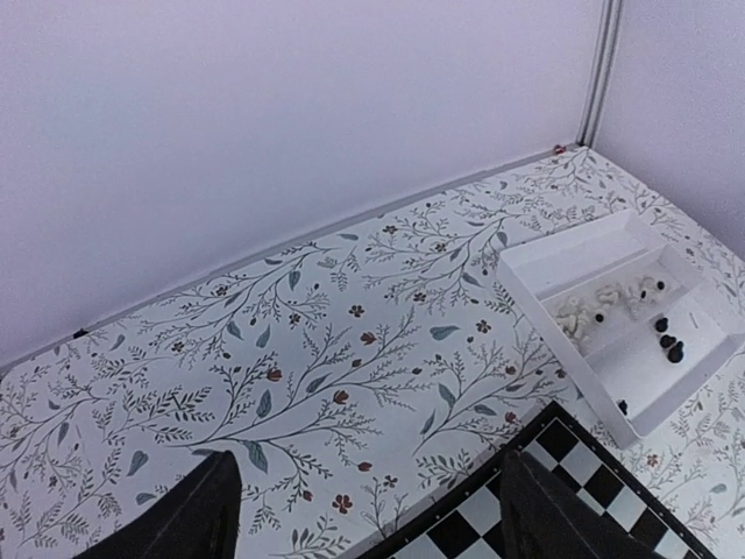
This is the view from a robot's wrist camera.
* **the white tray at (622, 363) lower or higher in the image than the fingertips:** Higher.
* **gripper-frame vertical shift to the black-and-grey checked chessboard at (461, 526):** Down by 207 millimeters.
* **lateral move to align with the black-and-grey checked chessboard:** Right by 72 millimeters.
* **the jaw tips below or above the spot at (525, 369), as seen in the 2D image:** Below.
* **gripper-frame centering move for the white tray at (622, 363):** Right by 277 millimeters, down by 161 millimeters.
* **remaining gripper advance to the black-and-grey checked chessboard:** 91 millimeters.
